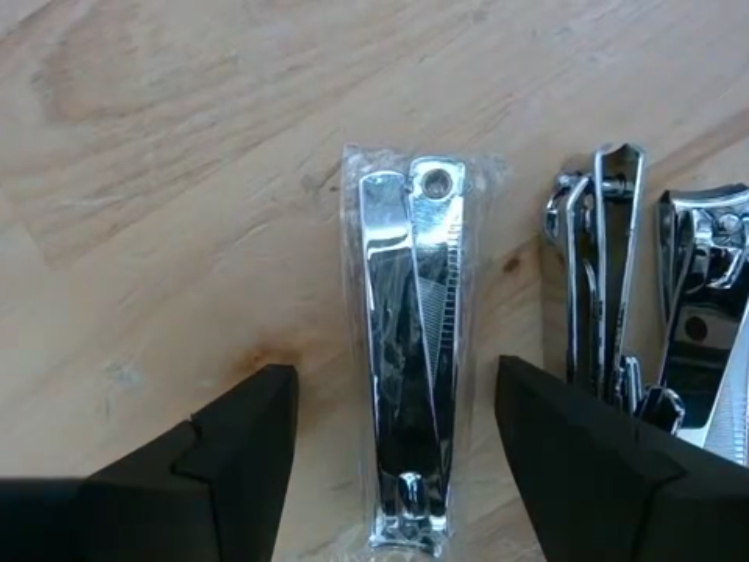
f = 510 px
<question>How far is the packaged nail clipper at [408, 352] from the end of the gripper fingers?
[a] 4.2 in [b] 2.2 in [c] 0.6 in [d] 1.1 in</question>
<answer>[c] 0.6 in</answer>
